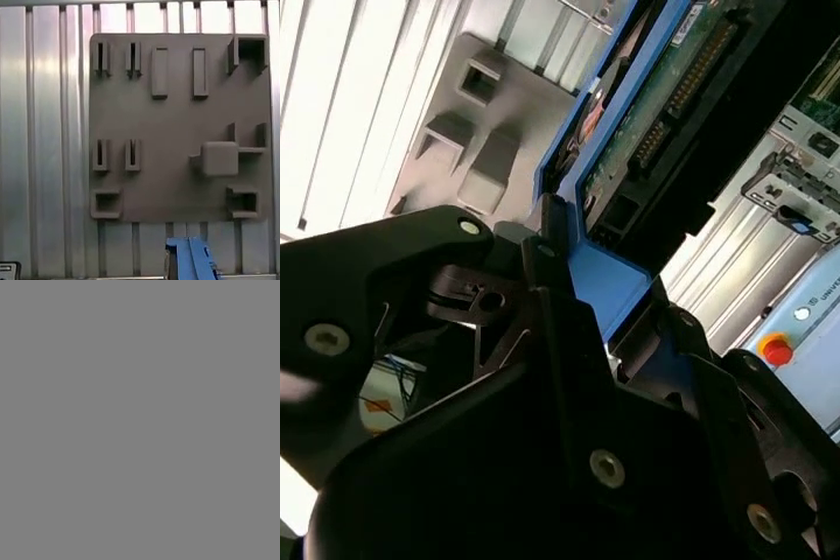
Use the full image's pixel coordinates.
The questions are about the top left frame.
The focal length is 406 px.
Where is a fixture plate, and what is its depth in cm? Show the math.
Location: (182, 124)
Edge pixels: (180, 34), (180, 220)
Span in pixels = 220 - 34 = 186 px
Physical span: about 21.4 cm
Distance = focal length * physical span / span in pixels = 406 * 21.4 / 186 = 46.7 cm
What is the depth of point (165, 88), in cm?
45.5
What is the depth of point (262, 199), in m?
0.464
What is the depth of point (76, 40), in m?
0.472
